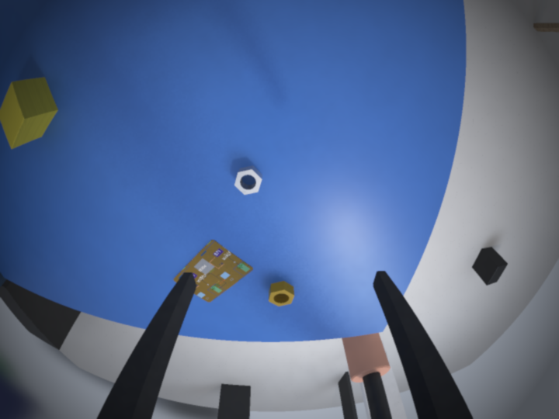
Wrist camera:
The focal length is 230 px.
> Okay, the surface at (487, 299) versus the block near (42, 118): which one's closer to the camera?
The block near (42, 118)
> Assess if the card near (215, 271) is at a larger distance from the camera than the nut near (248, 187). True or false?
True
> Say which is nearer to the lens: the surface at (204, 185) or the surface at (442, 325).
The surface at (204, 185)
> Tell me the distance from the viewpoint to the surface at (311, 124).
6.4 inches
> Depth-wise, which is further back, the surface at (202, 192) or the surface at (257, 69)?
The surface at (202, 192)
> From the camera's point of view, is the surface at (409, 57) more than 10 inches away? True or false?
False
